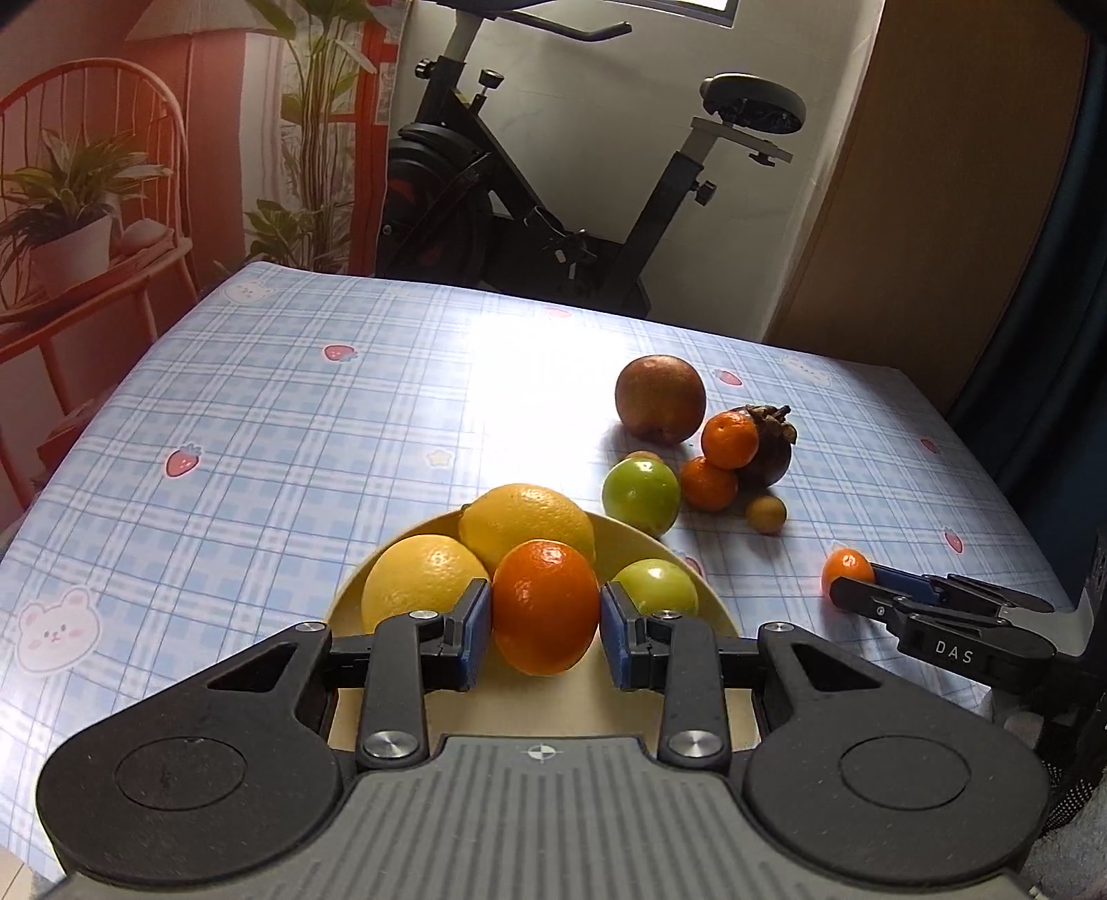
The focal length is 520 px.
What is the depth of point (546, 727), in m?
0.206
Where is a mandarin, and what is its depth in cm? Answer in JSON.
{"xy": [545, 606], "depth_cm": 13.4}
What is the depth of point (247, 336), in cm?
38.4
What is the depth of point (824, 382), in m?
0.512
